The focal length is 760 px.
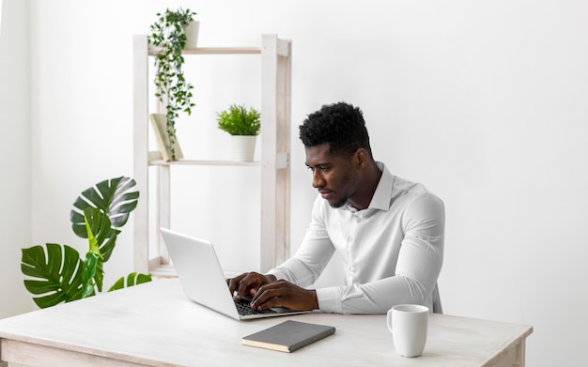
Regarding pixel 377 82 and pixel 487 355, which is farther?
pixel 377 82

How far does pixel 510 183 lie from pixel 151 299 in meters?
1.71

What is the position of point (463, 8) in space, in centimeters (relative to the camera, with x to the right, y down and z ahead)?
(73, -75, 328)

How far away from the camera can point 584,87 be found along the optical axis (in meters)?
3.05

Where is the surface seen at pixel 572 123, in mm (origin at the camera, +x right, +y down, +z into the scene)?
(1129, -244, 3084)

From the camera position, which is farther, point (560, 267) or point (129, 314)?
point (560, 267)

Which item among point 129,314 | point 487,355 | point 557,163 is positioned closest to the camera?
point 487,355

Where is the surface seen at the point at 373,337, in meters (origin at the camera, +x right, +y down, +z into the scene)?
(0.19, 0.37, 1.81)

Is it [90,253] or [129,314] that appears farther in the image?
[90,253]

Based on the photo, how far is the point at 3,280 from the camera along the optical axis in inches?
161

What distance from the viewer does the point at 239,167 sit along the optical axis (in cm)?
379

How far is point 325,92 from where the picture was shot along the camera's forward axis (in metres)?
3.57

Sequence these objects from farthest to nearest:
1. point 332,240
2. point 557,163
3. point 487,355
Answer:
point 557,163
point 332,240
point 487,355

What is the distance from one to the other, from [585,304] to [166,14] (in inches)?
86.9

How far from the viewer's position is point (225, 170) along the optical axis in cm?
383

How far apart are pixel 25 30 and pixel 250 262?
1800 millimetres

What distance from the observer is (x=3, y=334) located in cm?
192

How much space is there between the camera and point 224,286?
6.40ft

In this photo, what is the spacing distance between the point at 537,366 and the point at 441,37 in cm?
147

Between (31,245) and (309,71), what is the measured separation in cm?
189

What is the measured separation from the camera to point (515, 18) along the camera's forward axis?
10.4 ft

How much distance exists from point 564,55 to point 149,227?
2.18 m

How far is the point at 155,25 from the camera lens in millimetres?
3559
